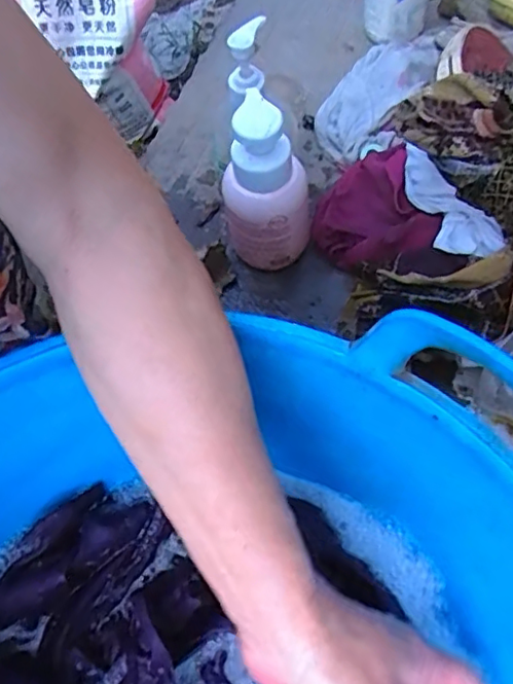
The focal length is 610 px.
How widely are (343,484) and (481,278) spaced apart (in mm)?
169

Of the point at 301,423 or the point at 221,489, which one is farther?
the point at 301,423

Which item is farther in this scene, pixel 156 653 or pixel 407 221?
pixel 407 221

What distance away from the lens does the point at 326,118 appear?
586 millimetres

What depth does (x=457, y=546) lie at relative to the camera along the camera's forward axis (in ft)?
1.098

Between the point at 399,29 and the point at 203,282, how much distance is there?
495mm

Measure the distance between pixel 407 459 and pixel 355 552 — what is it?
81 mm

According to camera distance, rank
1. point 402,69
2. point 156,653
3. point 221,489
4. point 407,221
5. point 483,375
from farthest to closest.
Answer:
point 402,69 > point 407,221 > point 483,375 > point 156,653 > point 221,489

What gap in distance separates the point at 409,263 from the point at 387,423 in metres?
0.170

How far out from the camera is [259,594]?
28.0 cm

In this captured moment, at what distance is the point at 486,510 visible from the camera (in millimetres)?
303

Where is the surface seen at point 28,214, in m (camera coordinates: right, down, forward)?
(-0.084, -0.047, 0.224)

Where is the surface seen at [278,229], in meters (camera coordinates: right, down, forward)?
(0.017, -0.089, 0.479)

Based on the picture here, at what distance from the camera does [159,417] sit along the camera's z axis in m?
0.265

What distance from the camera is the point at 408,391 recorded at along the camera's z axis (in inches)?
11.59

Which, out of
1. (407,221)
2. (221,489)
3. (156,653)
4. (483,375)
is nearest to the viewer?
(221,489)

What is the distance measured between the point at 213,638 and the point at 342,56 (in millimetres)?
593

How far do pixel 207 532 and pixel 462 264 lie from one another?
0.259 m

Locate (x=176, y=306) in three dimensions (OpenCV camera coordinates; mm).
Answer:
(-34, -15, 257)

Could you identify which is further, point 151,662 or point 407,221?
point 407,221

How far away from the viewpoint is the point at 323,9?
714mm

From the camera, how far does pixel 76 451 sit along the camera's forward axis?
38.1 centimetres

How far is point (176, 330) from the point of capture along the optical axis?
0.846 feet
